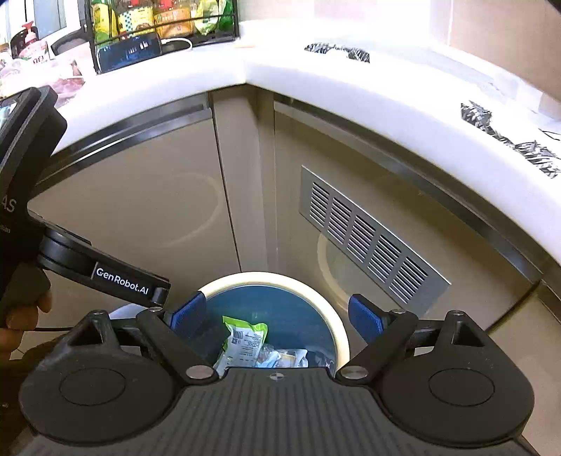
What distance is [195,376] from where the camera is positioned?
5.5 cm

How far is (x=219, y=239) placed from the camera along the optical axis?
49.4 cm

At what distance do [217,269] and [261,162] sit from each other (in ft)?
0.804

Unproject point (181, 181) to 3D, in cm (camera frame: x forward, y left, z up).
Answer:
(36.9, 14.6, 7.9)

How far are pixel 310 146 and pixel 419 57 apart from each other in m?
0.247

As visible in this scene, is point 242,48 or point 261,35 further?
point 261,35

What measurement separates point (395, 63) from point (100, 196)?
385 mm

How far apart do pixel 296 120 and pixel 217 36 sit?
533mm

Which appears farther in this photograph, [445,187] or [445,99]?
[445,187]

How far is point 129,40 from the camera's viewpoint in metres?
0.436

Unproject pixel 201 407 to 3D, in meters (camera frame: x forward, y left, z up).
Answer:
(0.044, 0.016, -0.036)

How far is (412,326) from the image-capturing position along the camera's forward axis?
0.079 metres

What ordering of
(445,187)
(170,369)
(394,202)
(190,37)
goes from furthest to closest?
1. (190,37)
2. (394,202)
3. (445,187)
4. (170,369)

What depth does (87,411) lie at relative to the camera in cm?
3.4

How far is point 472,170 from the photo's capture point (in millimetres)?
133

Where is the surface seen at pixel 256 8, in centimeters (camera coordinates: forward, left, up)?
(50.5, 5.8, 60.1)

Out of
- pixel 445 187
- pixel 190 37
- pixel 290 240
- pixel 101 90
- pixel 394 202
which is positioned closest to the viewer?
pixel 445 187

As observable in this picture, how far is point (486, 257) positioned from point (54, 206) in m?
0.481

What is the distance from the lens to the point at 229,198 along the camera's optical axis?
1.463 feet

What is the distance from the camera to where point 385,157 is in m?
0.215

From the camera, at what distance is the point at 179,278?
1.607 feet

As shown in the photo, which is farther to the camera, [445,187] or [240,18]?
[240,18]

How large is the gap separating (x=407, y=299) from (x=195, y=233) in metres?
0.352
